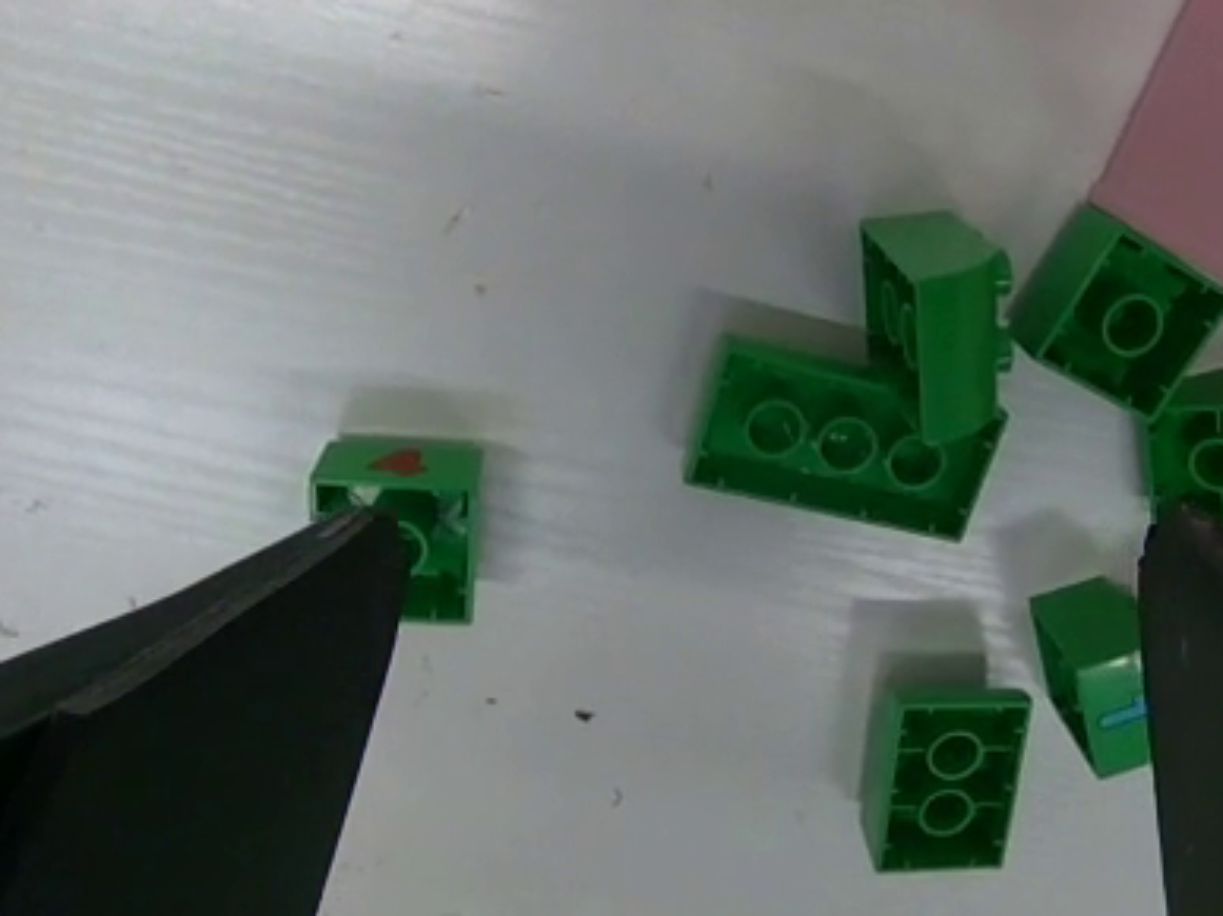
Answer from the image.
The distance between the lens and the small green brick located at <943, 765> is 0.286 meters.
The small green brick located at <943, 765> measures 0.035 meters across.
